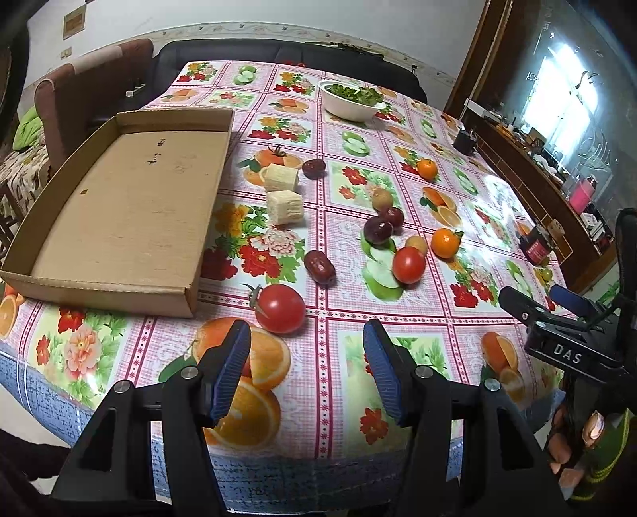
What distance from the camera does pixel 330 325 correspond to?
0.584ft

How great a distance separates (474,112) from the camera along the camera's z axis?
3.300 feet

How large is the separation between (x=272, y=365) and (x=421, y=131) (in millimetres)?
646

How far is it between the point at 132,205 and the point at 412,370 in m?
0.26

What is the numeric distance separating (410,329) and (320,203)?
15.9 centimetres

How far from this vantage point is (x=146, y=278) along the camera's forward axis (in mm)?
161

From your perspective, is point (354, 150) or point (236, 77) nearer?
point (354, 150)

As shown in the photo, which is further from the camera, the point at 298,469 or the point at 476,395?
the point at 298,469

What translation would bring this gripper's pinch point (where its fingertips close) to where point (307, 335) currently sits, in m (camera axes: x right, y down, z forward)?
(0.001, 0.018, 0.038)

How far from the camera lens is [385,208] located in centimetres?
24.7

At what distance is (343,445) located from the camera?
118 mm

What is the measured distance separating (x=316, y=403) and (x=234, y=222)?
6.65 inches

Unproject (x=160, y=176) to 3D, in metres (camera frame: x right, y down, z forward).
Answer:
(-0.165, -0.095, 0.231)

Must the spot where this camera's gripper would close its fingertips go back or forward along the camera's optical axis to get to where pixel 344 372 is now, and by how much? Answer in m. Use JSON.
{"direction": "forward", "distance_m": 0.023}

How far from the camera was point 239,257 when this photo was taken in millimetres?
199

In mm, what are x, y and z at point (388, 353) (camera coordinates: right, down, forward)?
(32, 36, 86)

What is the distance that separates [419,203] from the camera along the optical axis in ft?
1.02

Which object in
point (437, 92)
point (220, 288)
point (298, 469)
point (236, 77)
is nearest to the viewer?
point (298, 469)

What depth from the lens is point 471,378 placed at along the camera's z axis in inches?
6.34

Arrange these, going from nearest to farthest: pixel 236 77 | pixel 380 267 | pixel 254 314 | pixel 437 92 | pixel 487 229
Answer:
pixel 254 314
pixel 380 267
pixel 487 229
pixel 236 77
pixel 437 92

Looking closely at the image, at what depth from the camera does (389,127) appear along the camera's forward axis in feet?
1.58

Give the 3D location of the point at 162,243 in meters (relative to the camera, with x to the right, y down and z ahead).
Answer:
(-0.122, -0.014, 0.182)

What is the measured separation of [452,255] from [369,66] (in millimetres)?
1595

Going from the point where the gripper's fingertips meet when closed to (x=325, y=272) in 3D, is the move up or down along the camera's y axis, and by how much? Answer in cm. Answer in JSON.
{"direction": "up", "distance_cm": 2.6}

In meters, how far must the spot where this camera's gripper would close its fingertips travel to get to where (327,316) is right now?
0.05

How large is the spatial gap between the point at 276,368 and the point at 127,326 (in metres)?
0.11

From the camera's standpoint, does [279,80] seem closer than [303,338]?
No
